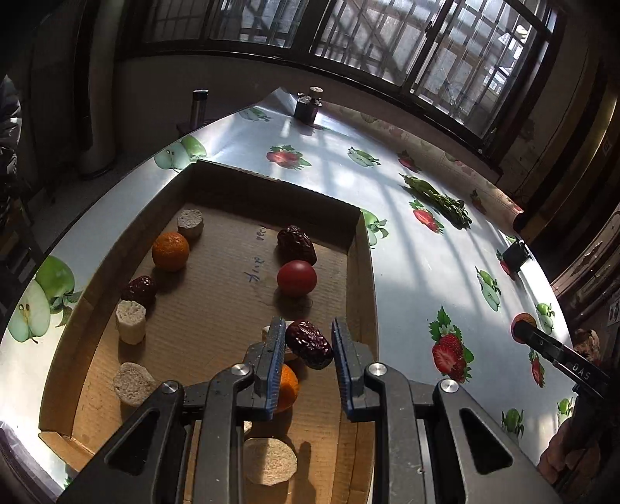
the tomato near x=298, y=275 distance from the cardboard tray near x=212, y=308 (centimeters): 7
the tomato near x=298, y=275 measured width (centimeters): 3
